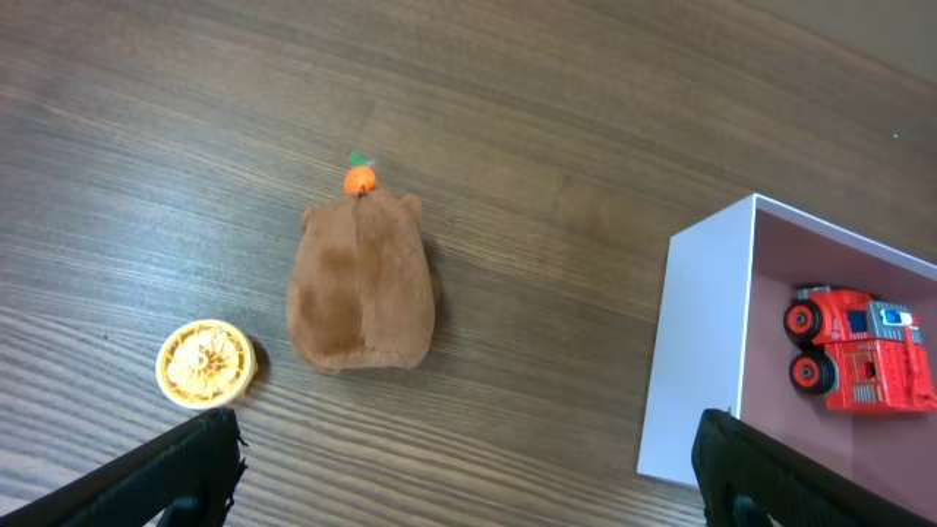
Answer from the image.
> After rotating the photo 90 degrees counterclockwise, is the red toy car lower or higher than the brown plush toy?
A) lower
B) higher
B) higher
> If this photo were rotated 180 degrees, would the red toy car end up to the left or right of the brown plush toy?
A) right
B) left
B) left
